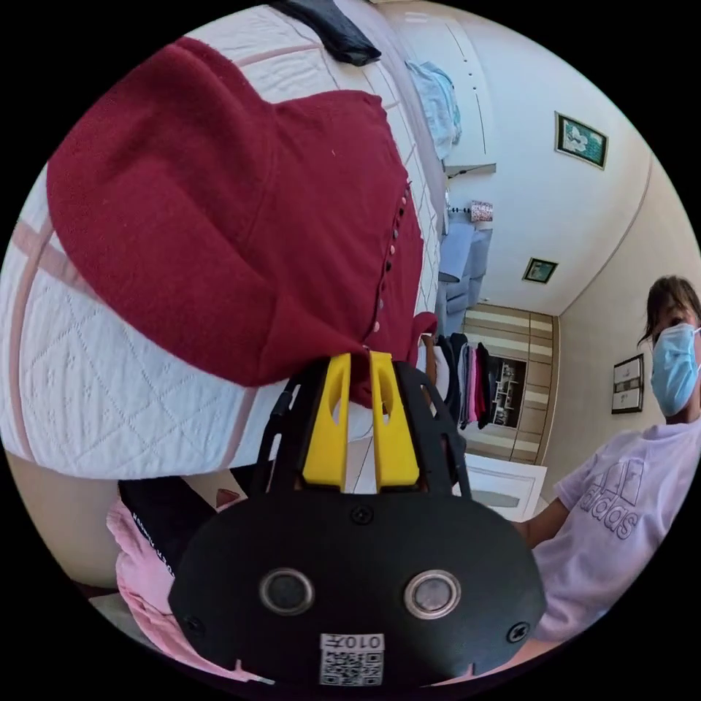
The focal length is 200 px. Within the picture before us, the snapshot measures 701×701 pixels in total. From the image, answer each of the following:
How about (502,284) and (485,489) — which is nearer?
(485,489)

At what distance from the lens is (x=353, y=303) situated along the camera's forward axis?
0.270 meters

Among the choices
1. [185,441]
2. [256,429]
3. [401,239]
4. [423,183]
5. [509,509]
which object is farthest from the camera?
[509,509]

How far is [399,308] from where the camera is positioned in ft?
1.550

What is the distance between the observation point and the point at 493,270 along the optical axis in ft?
9.042

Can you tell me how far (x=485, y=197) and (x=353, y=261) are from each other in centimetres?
264.1

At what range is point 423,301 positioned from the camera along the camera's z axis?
0.781 m

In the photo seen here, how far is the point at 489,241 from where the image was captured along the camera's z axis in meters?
2.060

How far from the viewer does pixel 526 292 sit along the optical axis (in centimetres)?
291.0

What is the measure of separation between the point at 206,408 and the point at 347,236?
251 mm

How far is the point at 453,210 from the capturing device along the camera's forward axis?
1.871 m

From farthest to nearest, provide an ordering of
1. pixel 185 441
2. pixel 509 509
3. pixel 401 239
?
pixel 509 509 > pixel 401 239 > pixel 185 441

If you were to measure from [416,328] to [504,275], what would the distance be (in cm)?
343.6

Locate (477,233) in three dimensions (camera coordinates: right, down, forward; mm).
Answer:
(1567, -1556, 2002)

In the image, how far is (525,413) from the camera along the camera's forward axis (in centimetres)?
319.3

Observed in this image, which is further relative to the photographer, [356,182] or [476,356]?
[476,356]

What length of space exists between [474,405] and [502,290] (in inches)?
149.28

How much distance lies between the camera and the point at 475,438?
11.497ft

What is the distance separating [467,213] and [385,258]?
243.0 centimetres

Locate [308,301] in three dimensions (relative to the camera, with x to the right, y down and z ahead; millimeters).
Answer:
(-46, -59, 207)

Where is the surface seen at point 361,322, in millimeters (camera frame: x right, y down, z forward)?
(13, -52, 300)

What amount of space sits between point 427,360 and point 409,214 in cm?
53.1

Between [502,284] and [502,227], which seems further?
[502,284]
